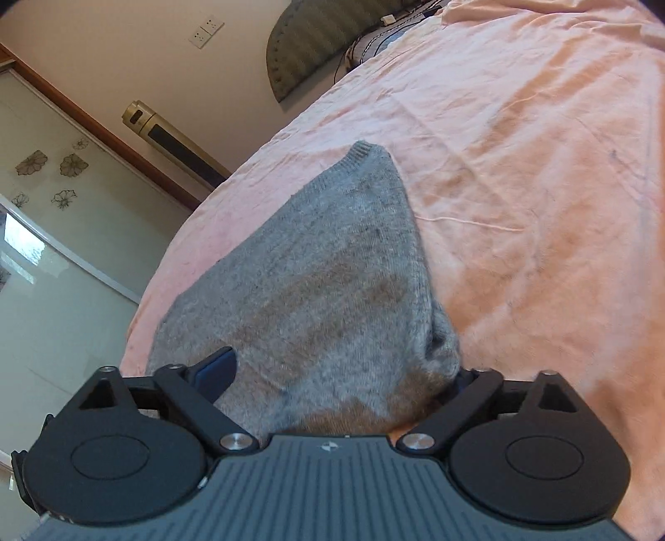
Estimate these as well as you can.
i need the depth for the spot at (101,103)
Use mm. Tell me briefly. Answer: The estimated depth of the spot at (101,103) from the camera is 1112 millimeters.
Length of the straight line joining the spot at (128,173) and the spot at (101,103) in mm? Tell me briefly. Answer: The real-world distance between the spot at (128,173) and the spot at (101,103) is approximately 452 millimeters.
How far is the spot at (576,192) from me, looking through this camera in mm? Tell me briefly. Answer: From the viewpoint of this photo, the spot at (576,192) is 116 millimeters away.
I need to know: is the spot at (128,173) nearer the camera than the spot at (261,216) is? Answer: no
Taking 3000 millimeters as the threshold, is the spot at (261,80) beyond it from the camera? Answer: no
